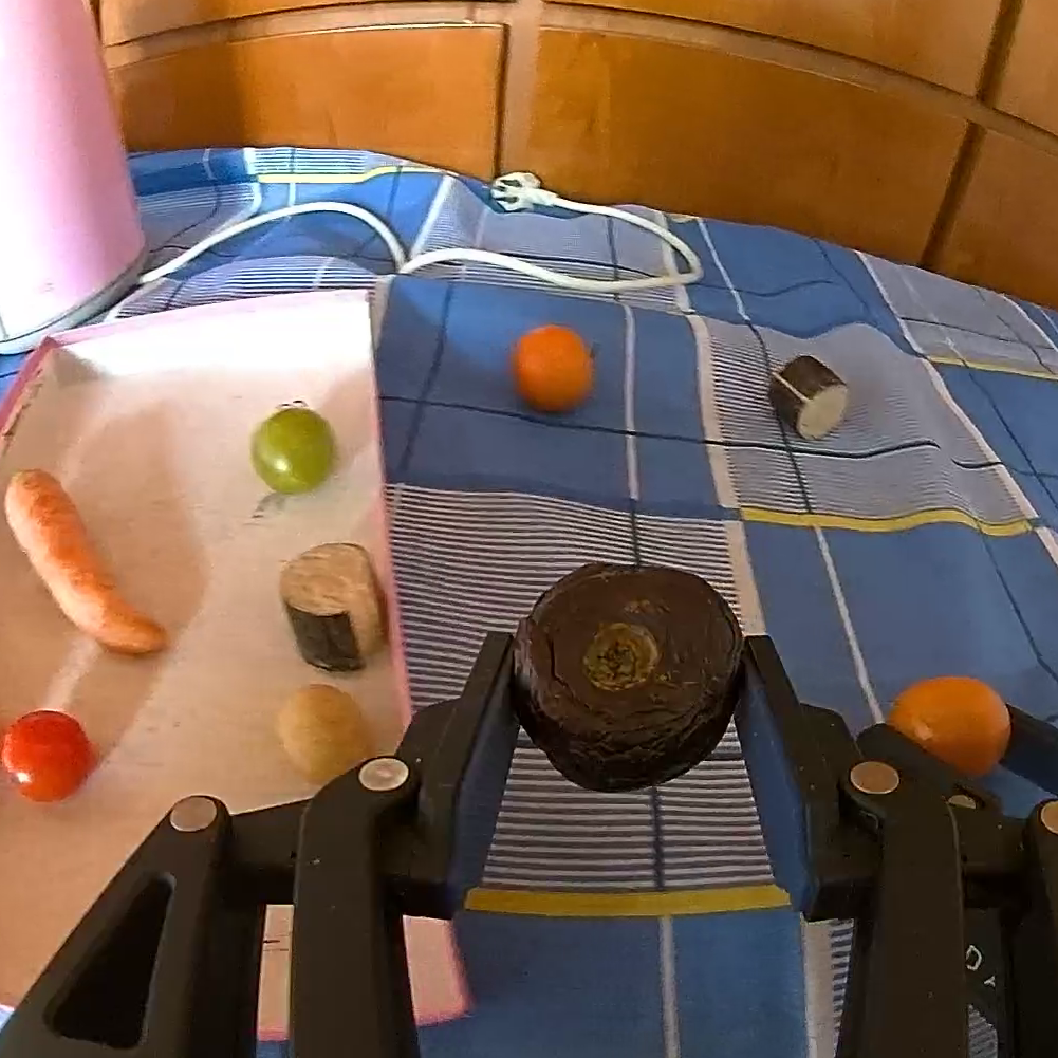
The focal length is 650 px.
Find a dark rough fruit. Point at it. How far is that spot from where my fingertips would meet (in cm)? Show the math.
Where the fingertips would meet: at (623, 649), depth: about 13.1 cm
Dark rough fruit: at (628, 661), depth: about 10.4 cm
Ahead = object depth - fingertip depth = 10.4 - 13.1 = -2.7 cm
Right of the fingertips: about 0.1 cm
Down from the fingertips: about -0.5 cm
Total distance = sqrt(ahead^2 + right^2 + down^2) = sqrt((-2.7)^2 + 0.1^2 + (-0.5)^2) = 2.7 cm
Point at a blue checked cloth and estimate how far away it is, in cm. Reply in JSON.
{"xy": [1021, 513], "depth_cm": 29.2}
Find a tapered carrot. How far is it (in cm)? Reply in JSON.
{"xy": [129, 623], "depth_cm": 15.7}
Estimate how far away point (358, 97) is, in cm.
40.3
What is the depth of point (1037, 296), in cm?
55.6
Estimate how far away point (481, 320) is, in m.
0.32
